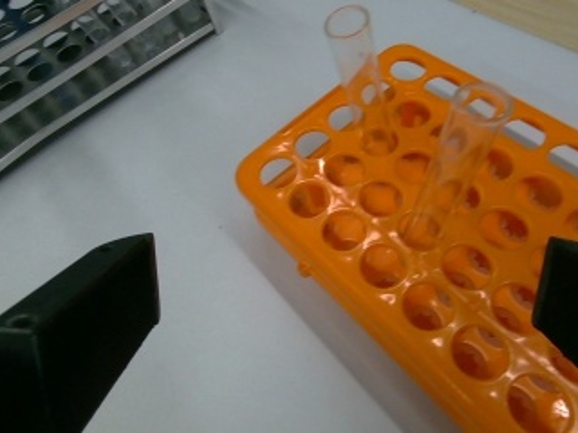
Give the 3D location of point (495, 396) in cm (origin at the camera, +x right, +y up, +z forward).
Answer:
(6.7, -5.8, 12.4)

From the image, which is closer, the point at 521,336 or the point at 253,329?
the point at 521,336

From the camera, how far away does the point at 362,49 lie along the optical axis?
130 millimetres

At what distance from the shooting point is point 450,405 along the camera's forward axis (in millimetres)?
132

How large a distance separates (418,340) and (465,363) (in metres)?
0.017

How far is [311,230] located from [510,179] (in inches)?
3.38

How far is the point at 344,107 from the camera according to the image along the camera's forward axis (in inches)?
8.14

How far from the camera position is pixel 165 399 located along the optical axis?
7.61 inches

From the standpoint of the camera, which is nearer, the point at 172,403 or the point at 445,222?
the point at 445,222

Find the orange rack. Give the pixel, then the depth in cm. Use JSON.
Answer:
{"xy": [555, 190], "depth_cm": 15.5}

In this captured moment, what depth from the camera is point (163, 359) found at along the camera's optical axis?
203 mm

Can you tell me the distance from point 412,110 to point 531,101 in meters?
0.099

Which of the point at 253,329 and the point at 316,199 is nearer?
the point at 316,199

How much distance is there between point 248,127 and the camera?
0.271 metres

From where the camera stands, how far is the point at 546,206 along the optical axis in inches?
6.11

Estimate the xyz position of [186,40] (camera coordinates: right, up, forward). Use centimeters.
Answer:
(-8.1, 14.1, 31.5)

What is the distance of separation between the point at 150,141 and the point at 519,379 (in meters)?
0.258

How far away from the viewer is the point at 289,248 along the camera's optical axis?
0.626 feet
